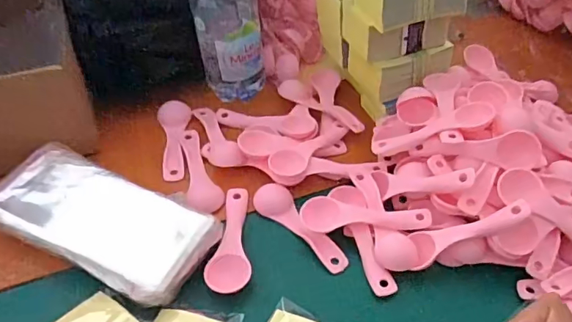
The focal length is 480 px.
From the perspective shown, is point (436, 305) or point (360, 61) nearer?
point (436, 305)

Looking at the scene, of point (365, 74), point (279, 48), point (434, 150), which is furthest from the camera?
point (279, 48)

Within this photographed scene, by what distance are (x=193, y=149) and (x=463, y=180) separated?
0.264m

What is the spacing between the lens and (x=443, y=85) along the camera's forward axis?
0.486 m

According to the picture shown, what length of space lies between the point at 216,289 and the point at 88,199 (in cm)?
13.6

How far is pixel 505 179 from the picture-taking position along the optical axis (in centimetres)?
39.5

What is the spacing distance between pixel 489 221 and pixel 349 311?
5.38 inches

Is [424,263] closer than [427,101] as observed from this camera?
Yes

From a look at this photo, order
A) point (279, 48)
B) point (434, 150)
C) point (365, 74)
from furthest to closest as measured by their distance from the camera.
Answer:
point (279, 48) → point (365, 74) → point (434, 150)

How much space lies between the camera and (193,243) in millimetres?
387

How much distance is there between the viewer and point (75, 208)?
0.417 m

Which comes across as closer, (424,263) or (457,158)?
(424,263)

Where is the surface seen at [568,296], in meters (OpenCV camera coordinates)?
(0.229, 0.110, 0.364)

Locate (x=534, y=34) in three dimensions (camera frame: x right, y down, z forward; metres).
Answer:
(0.348, -0.175, 0.654)

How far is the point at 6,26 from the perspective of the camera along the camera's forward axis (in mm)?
648

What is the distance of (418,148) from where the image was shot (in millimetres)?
441

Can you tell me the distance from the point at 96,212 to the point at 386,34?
0.305 metres

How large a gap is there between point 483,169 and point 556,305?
19.7 centimetres

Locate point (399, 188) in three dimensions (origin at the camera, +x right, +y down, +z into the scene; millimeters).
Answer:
(104, 25, 429)

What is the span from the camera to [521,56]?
0.653 m

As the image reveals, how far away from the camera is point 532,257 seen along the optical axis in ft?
1.231

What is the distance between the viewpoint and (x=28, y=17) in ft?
2.150

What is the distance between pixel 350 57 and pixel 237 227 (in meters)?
0.222
